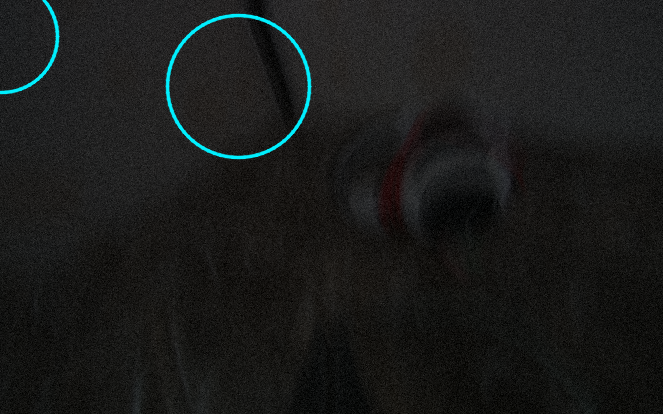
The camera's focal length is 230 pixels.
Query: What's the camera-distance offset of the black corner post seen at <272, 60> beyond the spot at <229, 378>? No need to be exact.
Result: Roughly 0.42 m
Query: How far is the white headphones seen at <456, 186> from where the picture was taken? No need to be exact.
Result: Roughly 0.20 m
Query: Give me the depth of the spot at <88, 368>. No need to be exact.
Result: Roughly 0.25 m
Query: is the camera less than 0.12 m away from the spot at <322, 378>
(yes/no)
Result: Yes
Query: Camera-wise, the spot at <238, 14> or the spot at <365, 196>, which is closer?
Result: The spot at <365, 196>
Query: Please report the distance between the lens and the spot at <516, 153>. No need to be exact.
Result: Roughly 0.32 m
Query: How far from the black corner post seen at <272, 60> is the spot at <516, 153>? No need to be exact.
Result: Roughly 0.59 m
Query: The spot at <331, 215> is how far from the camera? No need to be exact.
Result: Roughly 0.33 m
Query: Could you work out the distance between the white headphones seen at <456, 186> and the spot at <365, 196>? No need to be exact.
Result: Roughly 0.09 m
